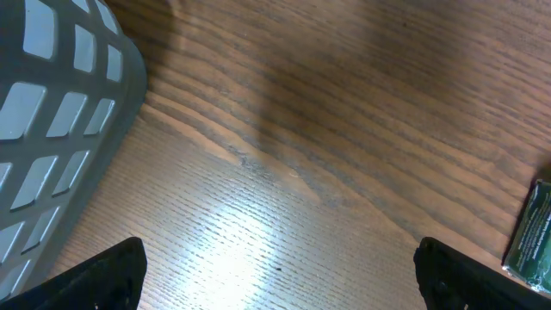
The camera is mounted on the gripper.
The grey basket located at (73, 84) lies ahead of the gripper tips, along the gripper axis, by 52 mm.
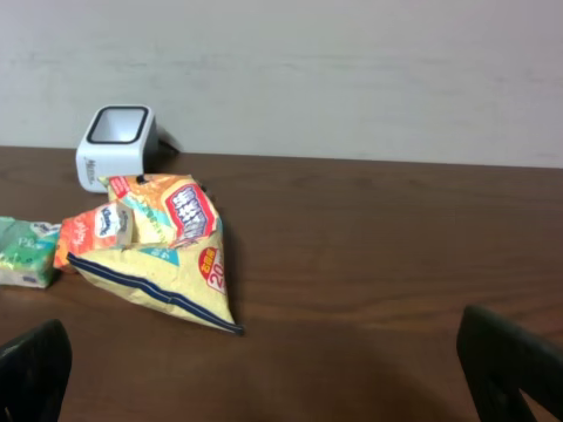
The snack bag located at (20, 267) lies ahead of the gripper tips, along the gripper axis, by 212 mm.
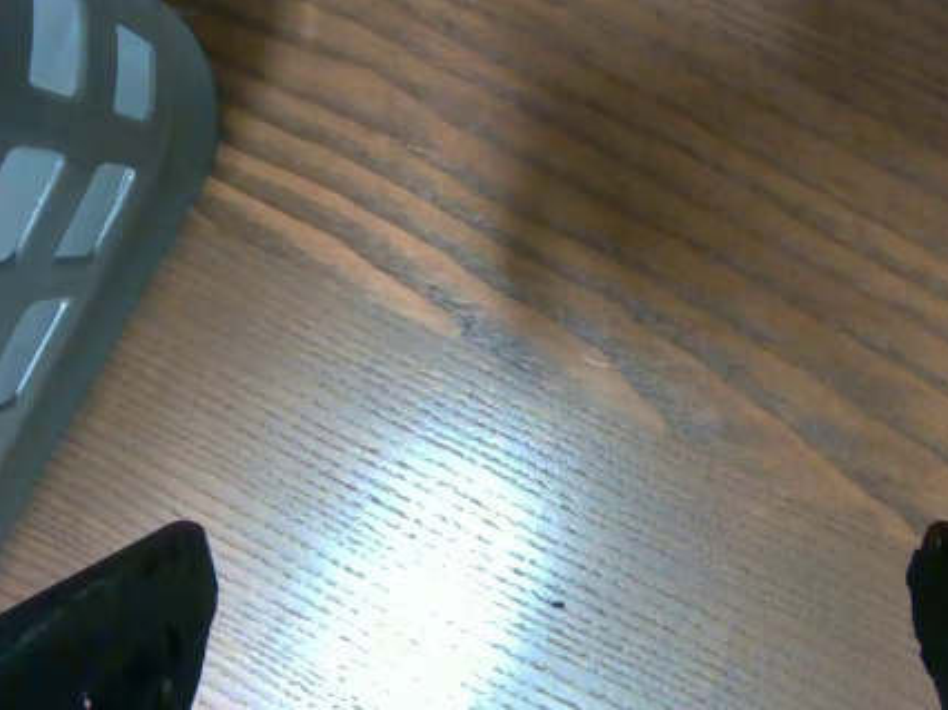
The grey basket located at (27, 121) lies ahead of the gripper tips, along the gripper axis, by 52 mm.
